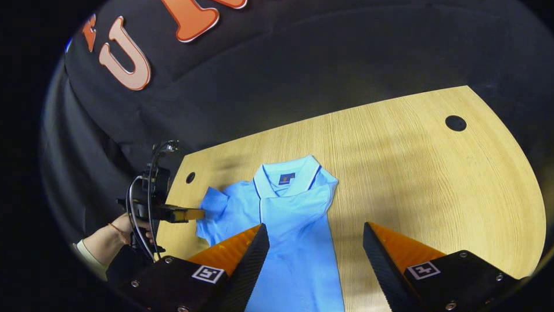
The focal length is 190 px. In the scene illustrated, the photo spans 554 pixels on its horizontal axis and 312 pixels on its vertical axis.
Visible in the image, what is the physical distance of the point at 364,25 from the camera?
0.761ft

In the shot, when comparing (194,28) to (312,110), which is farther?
(312,110)

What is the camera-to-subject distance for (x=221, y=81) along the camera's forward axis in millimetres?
412

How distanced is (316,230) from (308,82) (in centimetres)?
35.9

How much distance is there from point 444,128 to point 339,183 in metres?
0.281

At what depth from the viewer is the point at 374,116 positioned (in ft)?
1.350

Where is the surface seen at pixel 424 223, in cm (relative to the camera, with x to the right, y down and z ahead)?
(23.1, 13.2, 21.2)

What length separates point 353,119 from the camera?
43.8 centimetres

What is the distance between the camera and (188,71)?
1.245ft

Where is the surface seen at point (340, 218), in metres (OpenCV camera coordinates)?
(0.109, 0.130, 0.304)

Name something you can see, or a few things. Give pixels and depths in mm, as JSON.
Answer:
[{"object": "sleeve", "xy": [214, 203], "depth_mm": 474}]

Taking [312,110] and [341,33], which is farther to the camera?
[312,110]

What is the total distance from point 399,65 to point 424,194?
31.8 centimetres

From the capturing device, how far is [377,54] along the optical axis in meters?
0.289

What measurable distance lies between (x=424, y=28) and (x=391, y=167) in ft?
1.105

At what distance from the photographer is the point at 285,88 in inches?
16.54

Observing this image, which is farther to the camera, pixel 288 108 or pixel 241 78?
pixel 288 108

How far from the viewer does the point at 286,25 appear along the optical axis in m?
0.263
